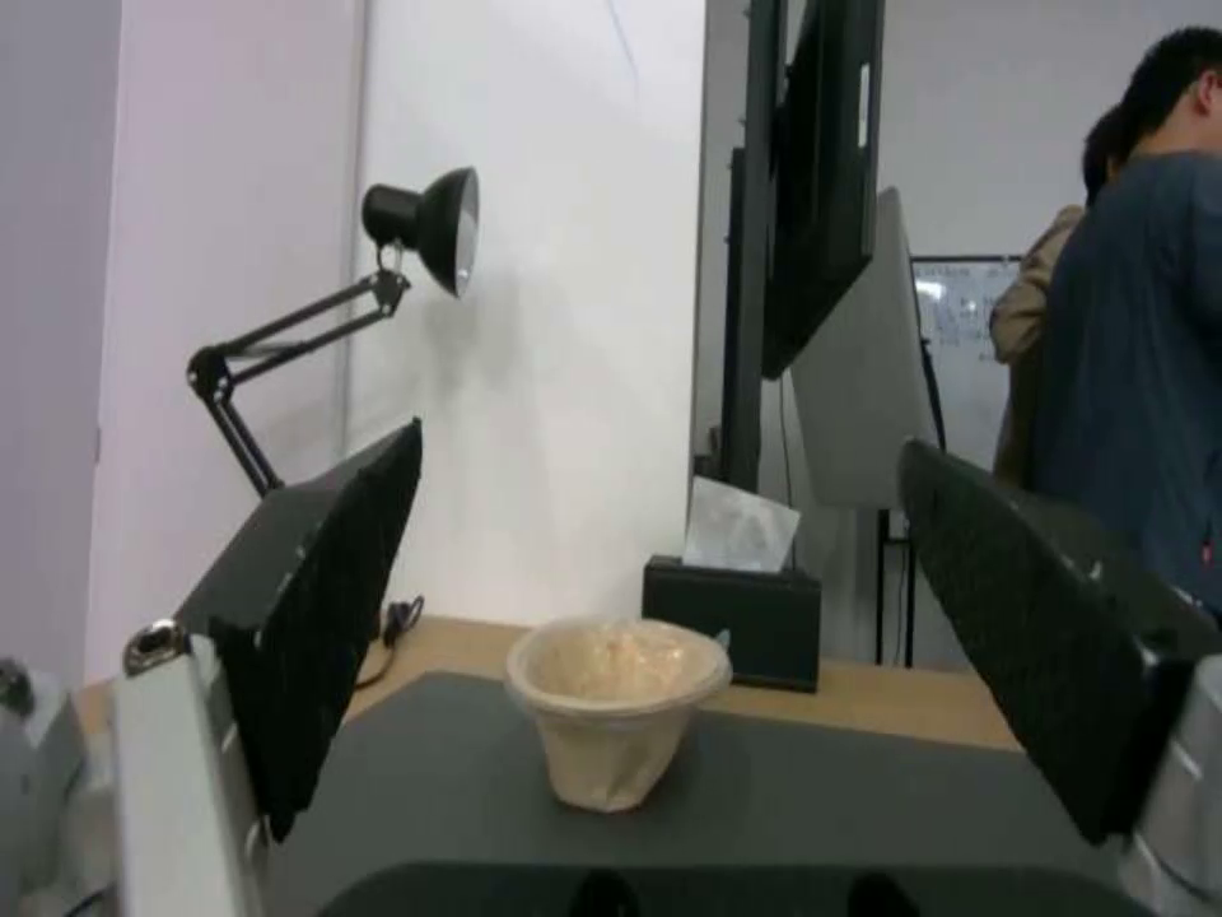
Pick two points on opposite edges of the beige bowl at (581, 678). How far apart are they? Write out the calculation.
Physical size ≈ 13.7 cm
Endpoints: (522, 636), (676, 747)
Size in the image = sqrt((676 - 522)^2 + (747 - 636)^2) = 190 px
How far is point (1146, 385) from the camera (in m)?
1.135
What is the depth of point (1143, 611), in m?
0.077
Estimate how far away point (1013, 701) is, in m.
0.095
